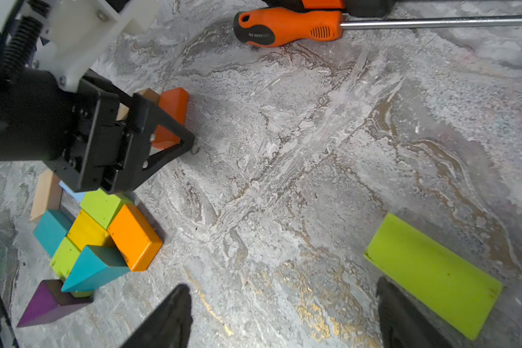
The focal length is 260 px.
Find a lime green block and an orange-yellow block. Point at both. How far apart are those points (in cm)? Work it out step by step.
Lime green block: pixel (455, 289), depth ≈ 13.2 cm
Orange-yellow block: pixel (88, 232), depth ≈ 26.2 cm
Offset across the image ≈ 28.3 cm
Depth offset = 26.2 - 13.2 = 13.0 cm
Total distance = √(offset across the image² + depth offset²) = √(28.3² + 13.0²) = 31.1 cm
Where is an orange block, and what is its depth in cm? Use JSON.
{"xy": [135, 237], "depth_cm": 23.4}
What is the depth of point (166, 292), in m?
0.217
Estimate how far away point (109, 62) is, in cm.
39.7
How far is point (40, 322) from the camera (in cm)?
24.1
